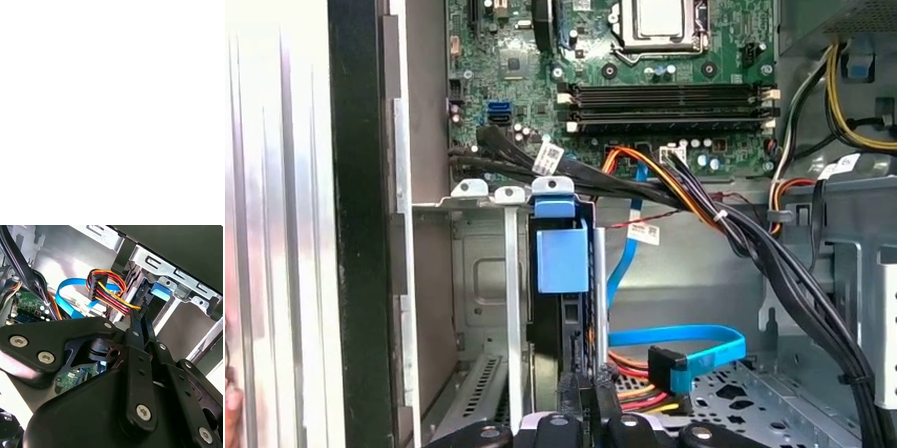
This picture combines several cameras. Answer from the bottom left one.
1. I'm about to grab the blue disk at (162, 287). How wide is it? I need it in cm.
1.1 cm
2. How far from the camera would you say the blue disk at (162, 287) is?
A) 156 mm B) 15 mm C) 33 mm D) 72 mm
A)
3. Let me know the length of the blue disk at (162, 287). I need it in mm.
17 mm
